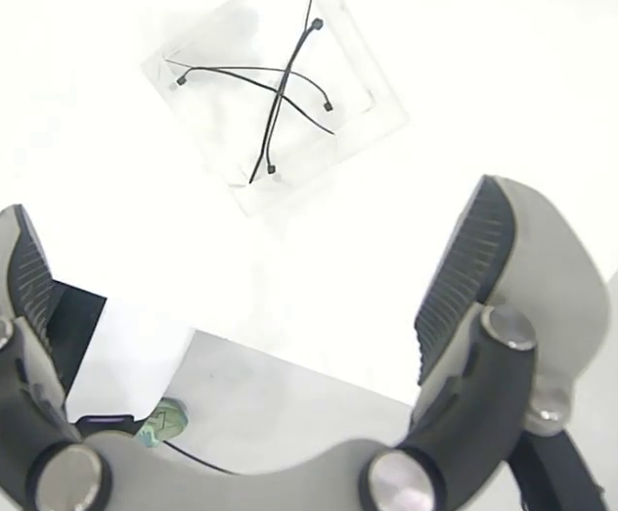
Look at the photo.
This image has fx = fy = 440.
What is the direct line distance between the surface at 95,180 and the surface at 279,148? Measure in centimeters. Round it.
Approximately 11 centimetres
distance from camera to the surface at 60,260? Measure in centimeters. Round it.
Approximately 27 centimetres
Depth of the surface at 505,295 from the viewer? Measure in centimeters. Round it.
Approximately 9 centimetres
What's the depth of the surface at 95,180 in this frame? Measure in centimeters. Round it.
Approximately 24 centimetres
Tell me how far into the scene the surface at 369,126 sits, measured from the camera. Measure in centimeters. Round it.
Approximately 25 centimetres
